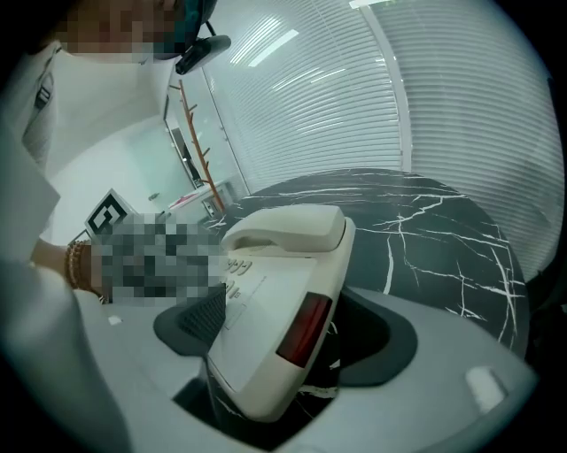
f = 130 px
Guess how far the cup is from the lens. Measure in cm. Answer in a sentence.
I can't find the cup in this picture.

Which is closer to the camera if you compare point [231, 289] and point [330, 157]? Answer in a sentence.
Measured from the camera, the closer of point [231, 289] and point [330, 157] is point [231, 289].

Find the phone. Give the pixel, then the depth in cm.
[284, 264], 9.7cm

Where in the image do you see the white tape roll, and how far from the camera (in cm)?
No white tape roll in view, so I can't say.

